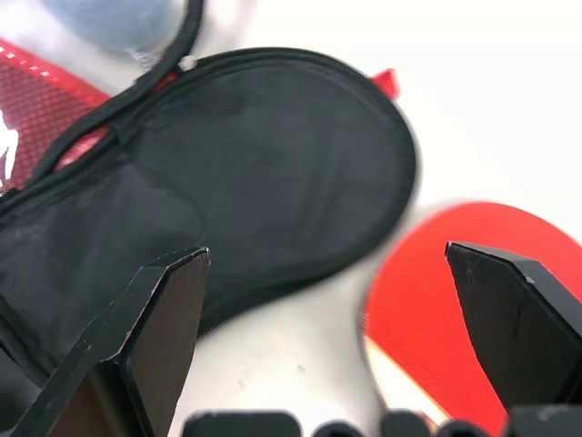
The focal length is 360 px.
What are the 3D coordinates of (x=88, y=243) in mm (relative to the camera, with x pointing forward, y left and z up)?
(197, 110, -14)

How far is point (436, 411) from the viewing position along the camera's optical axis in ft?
0.602

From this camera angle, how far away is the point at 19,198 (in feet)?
0.645

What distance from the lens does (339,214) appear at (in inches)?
8.90

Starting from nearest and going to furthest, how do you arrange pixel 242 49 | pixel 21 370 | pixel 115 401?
1. pixel 115 401
2. pixel 21 370
3. pixel 242 49

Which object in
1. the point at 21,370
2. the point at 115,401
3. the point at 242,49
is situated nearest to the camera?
the point at 115,401

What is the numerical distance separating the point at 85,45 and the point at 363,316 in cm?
25.2

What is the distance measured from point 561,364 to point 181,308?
74 millimetres

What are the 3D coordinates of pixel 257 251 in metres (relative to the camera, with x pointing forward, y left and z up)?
(0.210, 0.017, -0.020)

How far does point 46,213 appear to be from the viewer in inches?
7.81

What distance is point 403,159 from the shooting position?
0.797ft

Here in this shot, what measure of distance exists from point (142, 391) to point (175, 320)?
0.017 meters

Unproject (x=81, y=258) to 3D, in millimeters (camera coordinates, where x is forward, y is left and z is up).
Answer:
(195, 112, -22)

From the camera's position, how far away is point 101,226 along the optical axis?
20.1 centimetres

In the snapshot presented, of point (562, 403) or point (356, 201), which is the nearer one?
point (562, 403)

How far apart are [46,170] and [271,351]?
0.536ft

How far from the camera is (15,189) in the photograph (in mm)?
200

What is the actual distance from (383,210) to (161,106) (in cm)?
15.6

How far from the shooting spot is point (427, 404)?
185mm

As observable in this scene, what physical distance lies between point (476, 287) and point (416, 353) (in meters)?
0.122

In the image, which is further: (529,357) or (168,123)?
(168,123)

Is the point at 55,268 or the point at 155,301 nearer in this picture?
the point at 155,301

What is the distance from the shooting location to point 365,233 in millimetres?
225
